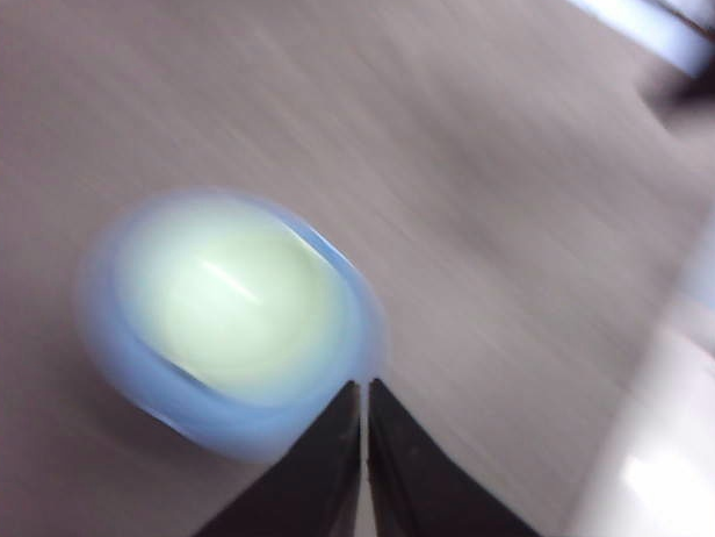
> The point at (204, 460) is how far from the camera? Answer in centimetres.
36.2 centimetres
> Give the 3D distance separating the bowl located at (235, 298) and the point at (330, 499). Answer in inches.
13.3 inches
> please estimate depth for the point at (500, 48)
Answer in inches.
30.8 inches
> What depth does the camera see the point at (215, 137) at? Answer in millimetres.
559 millimetres
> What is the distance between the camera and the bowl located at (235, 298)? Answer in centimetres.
40.4 centimetres
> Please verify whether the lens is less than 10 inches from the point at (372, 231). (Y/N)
N
